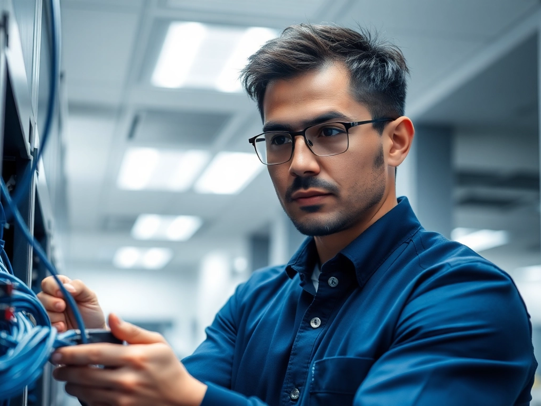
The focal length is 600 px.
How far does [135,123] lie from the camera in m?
3.55

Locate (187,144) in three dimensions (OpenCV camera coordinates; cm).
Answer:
(-55, -38, 395)

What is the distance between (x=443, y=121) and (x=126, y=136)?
1.90 m

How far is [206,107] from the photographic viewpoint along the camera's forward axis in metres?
3.32

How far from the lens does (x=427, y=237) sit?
1.02 meters

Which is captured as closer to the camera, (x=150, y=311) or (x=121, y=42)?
(x=121, y=42)

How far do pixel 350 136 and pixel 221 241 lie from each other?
683cm

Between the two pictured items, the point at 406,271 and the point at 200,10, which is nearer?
the point at 406,271

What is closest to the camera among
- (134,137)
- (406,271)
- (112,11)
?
(406,271)

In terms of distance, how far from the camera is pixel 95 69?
9.23ft

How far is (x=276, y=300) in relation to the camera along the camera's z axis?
1138 millimetres

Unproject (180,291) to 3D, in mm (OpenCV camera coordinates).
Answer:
(-1701, 1670, 11386)

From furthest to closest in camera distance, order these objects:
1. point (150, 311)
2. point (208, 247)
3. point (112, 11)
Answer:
point (150, 311) → point (208, 247) → point (112, 11)

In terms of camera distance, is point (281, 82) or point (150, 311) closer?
point (281, 82)

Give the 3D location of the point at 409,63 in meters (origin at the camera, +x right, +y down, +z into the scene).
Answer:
(0.64, -0.65, 2.82)

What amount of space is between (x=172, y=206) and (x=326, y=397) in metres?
4.95

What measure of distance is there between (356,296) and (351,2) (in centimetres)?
164

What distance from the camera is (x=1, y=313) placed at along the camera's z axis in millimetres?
484

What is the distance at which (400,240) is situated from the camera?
3.38 ft

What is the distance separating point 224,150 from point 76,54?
5.19 feet

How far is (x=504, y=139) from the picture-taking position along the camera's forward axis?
376cm

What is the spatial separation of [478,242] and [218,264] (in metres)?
3.60

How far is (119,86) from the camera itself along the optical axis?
119 inches
